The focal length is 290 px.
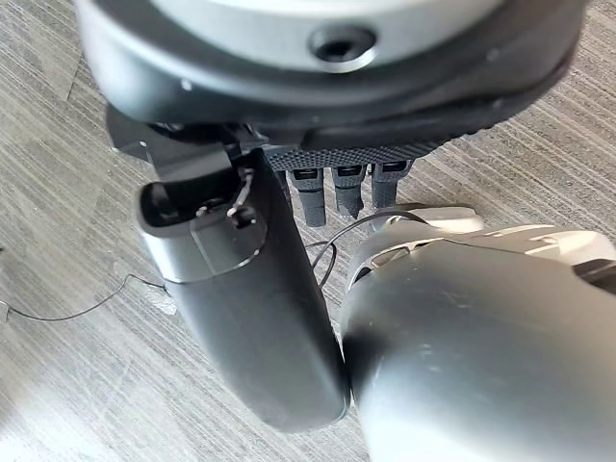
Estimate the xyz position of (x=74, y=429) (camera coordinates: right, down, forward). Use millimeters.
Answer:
(-857, 692, 1058)

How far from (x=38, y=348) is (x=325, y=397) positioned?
1410 mm

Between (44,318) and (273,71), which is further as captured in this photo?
(44,318)

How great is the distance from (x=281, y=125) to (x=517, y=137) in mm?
651

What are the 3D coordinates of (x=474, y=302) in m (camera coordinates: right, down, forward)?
(0.048, 0.018, 0.084)

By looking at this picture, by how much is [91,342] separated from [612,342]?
120.4 centimetres

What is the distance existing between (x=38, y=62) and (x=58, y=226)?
0.47 metres

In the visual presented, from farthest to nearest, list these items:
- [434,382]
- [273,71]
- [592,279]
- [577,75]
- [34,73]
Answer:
[34,73] > [577,75] > [592,279] > [434,382] > [273,71]

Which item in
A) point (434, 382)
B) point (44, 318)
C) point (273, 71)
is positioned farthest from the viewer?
point (44, 318)

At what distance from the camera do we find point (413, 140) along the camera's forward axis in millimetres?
65

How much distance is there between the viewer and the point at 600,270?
90 millimetres

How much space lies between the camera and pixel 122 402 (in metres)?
0.95

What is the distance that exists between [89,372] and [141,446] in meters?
0.30

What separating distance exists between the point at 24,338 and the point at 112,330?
46.2 centimetres

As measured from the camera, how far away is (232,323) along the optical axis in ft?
0.21

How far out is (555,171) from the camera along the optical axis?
1.756ft

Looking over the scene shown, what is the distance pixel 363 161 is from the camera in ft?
0.31

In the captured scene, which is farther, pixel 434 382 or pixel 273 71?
pixel 434 382

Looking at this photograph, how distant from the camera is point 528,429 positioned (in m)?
0.06

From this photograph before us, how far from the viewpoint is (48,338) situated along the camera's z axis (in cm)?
100.8

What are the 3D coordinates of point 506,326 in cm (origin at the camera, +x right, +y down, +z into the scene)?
(5.0, 2.1, 7.3)

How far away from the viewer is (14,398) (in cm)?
115.0

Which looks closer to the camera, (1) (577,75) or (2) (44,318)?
(1) (577,75)
